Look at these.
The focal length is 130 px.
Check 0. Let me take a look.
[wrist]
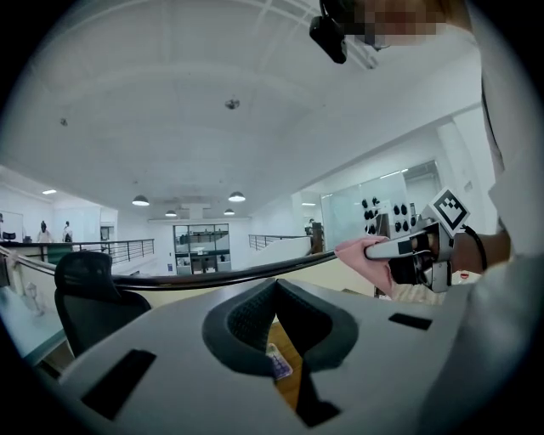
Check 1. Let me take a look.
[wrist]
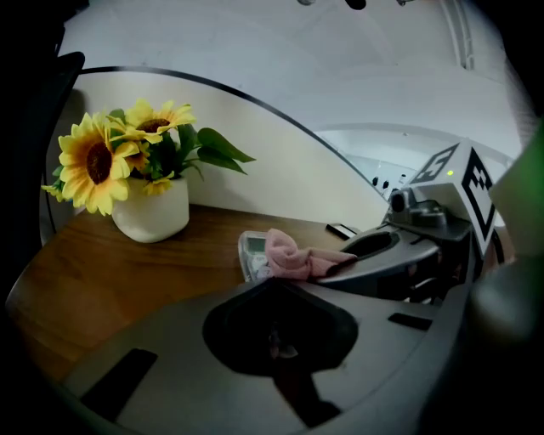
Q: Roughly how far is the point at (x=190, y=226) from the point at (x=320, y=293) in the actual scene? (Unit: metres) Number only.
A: 0.21
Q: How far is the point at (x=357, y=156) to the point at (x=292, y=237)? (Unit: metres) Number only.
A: 4.55
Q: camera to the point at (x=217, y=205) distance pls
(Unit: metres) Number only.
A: 0.30
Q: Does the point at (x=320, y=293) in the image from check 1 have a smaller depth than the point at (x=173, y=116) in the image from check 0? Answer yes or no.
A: Yes
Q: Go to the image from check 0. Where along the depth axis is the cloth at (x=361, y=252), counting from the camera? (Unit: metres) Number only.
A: 0.19
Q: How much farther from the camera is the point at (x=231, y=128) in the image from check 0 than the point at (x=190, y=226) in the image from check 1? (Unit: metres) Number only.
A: 2.29
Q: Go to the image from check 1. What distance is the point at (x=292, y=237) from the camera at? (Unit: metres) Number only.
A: 0.29
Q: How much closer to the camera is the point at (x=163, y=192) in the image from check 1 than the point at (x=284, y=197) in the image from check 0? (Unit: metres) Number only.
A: 3.73
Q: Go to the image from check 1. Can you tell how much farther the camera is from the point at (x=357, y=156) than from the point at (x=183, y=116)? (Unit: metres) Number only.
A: 3.37
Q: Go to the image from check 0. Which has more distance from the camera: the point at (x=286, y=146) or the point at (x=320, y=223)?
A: point at (x=286, y=146)
